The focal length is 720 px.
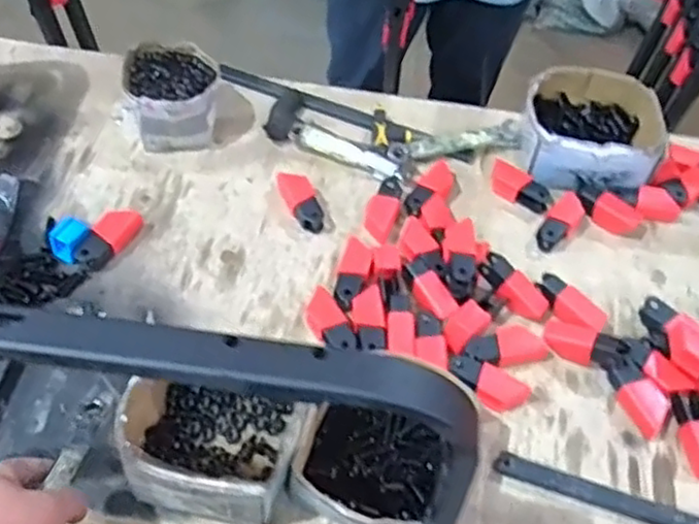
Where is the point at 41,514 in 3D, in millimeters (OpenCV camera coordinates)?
(-213, 174, 499)

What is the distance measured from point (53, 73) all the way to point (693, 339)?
0.89m

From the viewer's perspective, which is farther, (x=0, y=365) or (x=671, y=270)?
(x=671, y=270)

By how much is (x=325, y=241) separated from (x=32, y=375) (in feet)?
1.17

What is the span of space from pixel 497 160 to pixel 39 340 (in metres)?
0.70

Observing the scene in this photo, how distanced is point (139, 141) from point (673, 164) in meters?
0.71

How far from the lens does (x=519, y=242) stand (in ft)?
2.95

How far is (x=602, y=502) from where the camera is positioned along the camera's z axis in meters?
0.70

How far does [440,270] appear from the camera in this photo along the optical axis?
0.83 m

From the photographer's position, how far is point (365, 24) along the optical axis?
132.3 cm

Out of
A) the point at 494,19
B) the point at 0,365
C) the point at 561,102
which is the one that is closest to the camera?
the point at 0,365

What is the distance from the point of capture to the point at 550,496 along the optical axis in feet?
2.32

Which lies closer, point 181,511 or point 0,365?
point 181,511

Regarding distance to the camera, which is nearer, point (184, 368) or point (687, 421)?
point (184, 368)

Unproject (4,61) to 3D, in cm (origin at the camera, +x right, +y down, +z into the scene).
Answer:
(-49.5, -28.8, 103.5)

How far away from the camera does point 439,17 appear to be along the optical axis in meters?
1.43

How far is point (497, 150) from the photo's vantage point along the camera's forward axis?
3.266ft

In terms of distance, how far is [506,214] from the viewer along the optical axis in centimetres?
91.8

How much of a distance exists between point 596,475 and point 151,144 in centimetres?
65.4

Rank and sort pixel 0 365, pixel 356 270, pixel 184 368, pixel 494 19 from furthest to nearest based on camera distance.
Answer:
pixel 494 19, pixel 356 270, pixel 0 365, pixel 184 368

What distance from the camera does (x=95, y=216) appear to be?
871 millimetres

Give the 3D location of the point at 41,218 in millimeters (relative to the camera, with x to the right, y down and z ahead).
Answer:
(-370, -53, 866)

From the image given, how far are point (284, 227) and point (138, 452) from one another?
353mm
